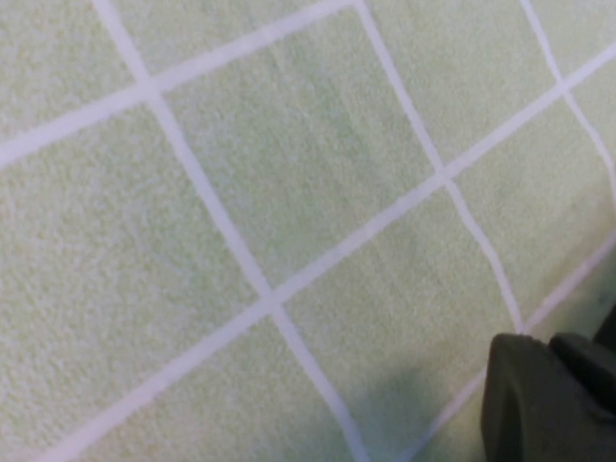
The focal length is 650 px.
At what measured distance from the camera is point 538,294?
0.144 metres

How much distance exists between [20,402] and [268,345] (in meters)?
0.038

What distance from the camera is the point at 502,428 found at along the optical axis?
10.3cm

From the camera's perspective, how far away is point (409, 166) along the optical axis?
0.129m

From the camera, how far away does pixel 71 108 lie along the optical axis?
9.5cm

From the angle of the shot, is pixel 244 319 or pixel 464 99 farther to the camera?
pixel 464 99

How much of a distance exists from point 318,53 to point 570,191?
0.072 m

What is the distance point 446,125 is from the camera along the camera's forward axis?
0.445 ft

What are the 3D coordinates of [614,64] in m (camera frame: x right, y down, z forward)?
(0.078, -0.042, 0.170)

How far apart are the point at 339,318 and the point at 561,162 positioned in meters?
0.073

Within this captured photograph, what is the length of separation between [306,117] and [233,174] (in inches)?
0.74

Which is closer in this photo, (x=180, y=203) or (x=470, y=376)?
(x=180, y=203)

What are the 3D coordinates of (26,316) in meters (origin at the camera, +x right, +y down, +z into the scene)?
(-0.039, 0.012, 0.088)

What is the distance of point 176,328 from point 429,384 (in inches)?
2.05

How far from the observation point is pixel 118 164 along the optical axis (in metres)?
0.098

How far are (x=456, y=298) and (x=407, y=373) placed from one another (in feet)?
0.064

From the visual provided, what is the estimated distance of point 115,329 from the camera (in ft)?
0.310

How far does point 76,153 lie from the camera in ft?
0.311

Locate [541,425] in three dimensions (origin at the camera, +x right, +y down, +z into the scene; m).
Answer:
(0.031, 0.026, 0.088)

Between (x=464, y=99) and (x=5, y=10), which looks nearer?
(x=5, y=10)

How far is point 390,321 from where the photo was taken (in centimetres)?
12.1
